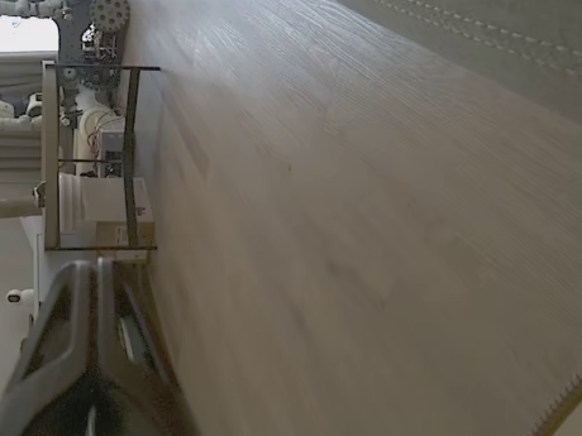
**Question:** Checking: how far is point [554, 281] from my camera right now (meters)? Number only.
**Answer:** 0.69

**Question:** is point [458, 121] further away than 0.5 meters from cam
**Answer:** Yes.

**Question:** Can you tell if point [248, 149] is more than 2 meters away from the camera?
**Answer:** No.

